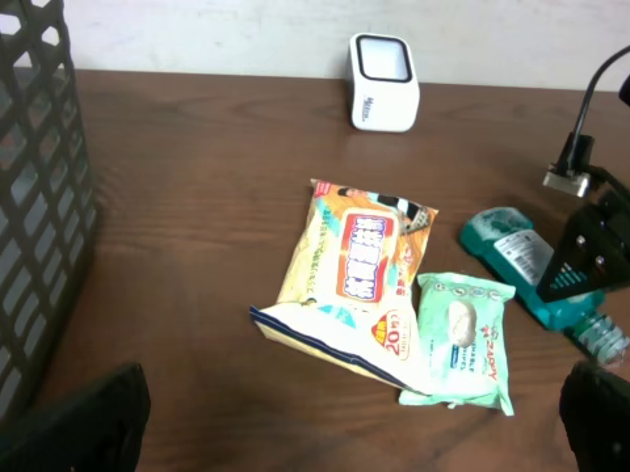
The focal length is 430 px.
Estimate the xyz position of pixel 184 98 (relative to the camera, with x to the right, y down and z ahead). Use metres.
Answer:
(-0.171, -0.181, 0.577)

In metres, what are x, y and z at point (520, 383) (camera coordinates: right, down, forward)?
(0.169, 0.122, 0.337)

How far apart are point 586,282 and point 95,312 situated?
395mm

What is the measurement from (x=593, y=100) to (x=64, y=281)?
33.69 inches

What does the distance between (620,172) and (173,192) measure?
0.601 metres

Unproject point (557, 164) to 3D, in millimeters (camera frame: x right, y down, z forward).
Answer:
(221, -65, 371)

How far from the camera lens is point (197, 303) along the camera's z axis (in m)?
0.361

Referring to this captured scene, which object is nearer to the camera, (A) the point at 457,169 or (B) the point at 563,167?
(B) the point at 563,167

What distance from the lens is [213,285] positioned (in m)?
0.375

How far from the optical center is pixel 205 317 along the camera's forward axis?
1.154 ft

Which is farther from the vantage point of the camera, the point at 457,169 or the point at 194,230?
the point at 457,169

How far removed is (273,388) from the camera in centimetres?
31.6

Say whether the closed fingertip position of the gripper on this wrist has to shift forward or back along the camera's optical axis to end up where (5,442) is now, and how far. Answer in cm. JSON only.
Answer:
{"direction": "back", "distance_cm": 3.1}

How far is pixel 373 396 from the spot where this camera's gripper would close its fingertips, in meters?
0.243

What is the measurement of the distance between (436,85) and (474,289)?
1.507 ft

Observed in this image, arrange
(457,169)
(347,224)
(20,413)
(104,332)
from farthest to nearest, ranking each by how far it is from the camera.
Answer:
(457,169) → (347,224) → (104,332) → (20,413)

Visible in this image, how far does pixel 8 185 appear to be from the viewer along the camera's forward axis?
0.746 ft

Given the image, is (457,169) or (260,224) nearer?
(260,224)

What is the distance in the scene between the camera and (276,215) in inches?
17.37

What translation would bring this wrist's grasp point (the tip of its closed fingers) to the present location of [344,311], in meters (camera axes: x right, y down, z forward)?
(0.016, 0.023, 0.228)

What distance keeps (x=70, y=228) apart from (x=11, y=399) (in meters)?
0.120

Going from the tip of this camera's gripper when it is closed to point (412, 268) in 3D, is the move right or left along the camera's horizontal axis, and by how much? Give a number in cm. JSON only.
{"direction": "right", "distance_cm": 7.8}

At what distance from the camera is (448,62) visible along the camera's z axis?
2.235 ft

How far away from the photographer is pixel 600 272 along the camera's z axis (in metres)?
0.321

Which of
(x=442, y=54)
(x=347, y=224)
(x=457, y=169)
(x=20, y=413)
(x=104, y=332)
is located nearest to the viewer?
(x=20, y=413)

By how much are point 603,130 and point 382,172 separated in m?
0.430

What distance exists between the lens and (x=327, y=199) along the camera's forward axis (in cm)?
41.0
